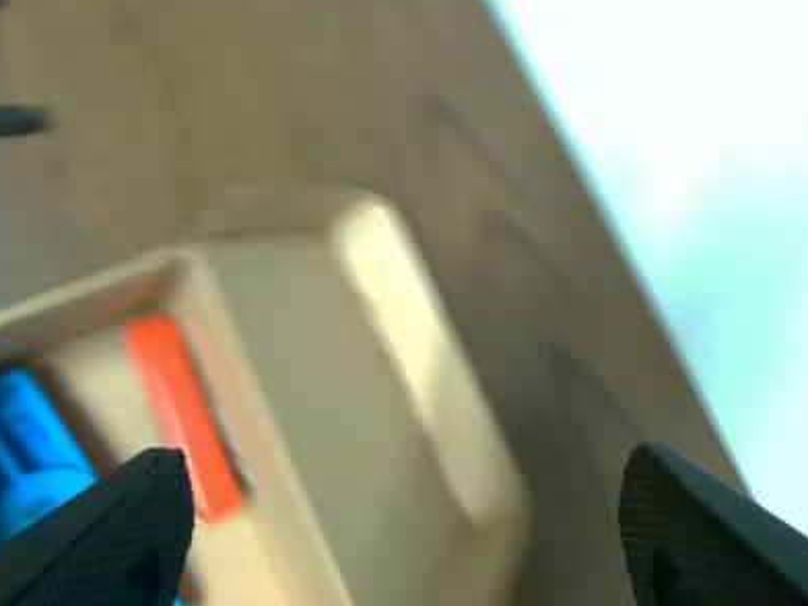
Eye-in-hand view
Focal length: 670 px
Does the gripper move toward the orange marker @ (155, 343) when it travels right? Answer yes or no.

no

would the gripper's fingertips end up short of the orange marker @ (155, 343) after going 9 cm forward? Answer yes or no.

yes

